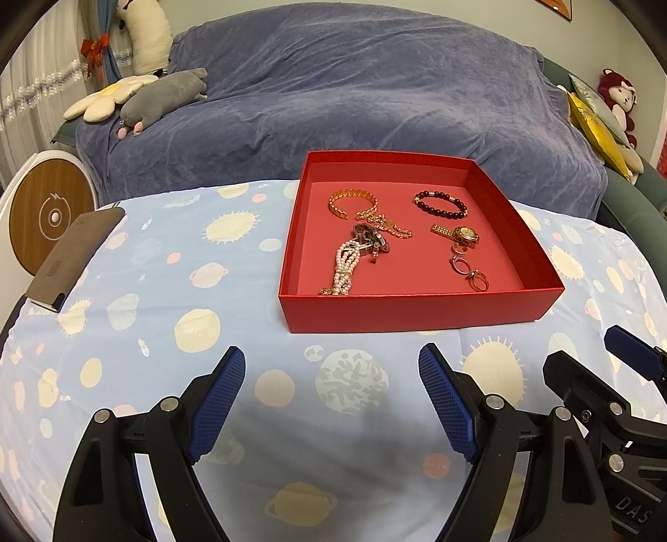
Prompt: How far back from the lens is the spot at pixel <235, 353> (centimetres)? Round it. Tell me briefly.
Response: Approximately 10 centimetres.

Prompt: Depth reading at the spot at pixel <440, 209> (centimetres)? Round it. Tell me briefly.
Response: 31 centimetres or so.

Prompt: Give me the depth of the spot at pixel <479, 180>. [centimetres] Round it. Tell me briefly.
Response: Approximately 31 centimetres.

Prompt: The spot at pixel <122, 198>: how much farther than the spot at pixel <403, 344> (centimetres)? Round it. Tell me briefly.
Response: 58 centimetres, approximately.

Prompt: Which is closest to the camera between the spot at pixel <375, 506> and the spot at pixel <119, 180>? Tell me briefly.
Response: I'd say the spot at pixel <375, 506>.

